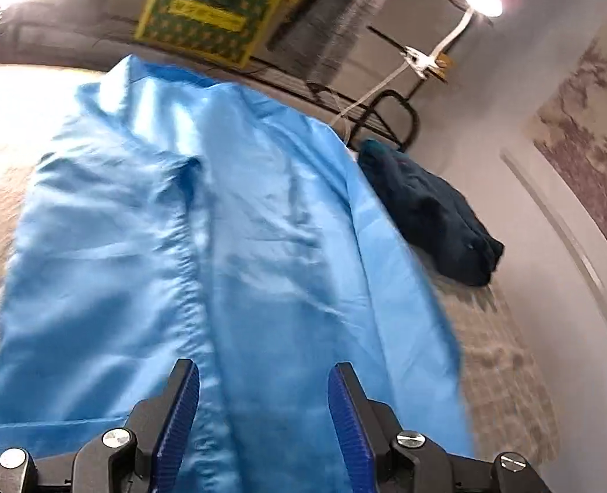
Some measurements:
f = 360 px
[INFO] depth of the surface at (523, 312): 1123 mm.
[INFO] the surface at (369, 176) camera distance: 632 mm.
[INFO] estimated depth of the surface at (313, 365): 307 mm.
[INFO] range offset the surface at (136, 124) behind the surface at (419, 395): 113 mm.
[INFO] distance the surface at (299, 247) to the surface at (447, 390): 219 mm.
[INFO] the surface at (447, 390) range from camera: 292 mm.
